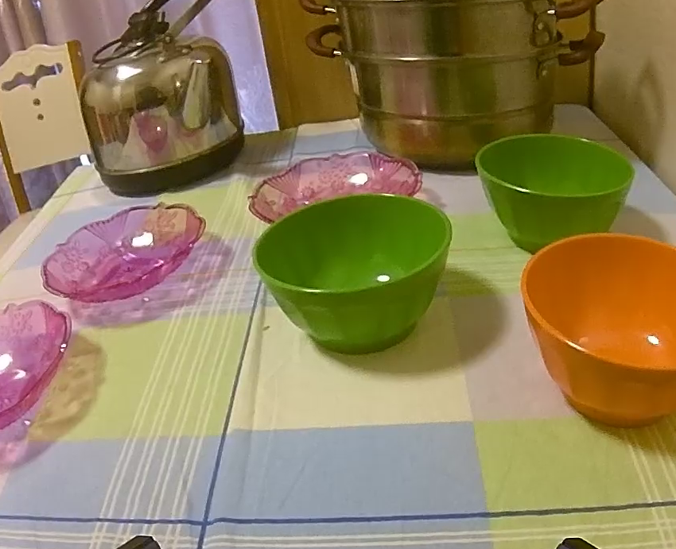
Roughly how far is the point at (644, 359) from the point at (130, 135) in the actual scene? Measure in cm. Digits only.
66.6
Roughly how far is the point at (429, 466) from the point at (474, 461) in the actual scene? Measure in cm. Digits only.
2.8
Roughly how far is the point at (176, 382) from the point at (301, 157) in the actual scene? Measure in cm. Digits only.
44.8
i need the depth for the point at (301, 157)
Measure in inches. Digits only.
32.2
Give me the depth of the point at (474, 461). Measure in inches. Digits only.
13.4
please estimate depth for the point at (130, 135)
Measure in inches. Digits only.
29.6
